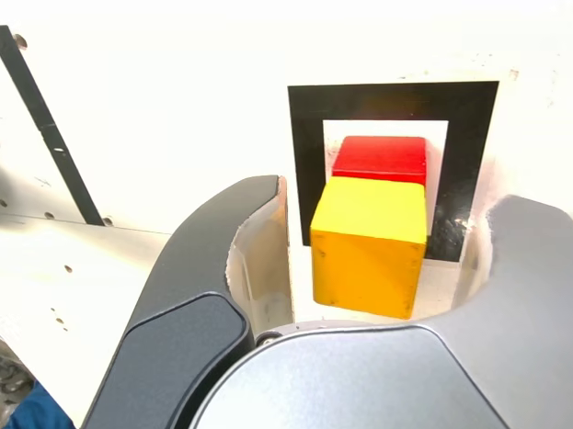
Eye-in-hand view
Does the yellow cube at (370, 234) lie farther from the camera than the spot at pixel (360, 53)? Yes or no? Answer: No
